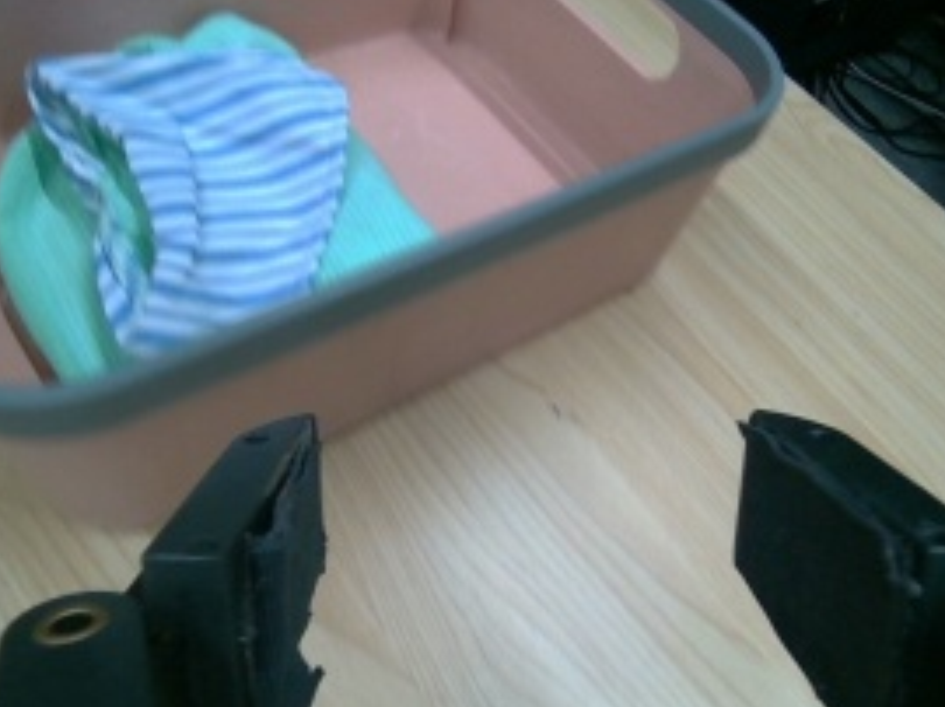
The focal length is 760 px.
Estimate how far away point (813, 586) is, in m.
0.082
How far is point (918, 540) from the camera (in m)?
0.068
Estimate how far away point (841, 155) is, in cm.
38.2
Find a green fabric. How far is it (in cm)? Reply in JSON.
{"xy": [40, 215], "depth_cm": 27.1}
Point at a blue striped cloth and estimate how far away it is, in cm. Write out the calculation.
Position in the image: (197, 138)
Edges: (90, 209), (348, 120)
Apparent span = sqrt((348 - 90)**2 + (209 - 120)**2) = 273 px
Actual span ~ 9.5 cm
Distance from the camera = focal length * actual span / apparent span = 760 * 9.5 / 273 = 26.4 cm
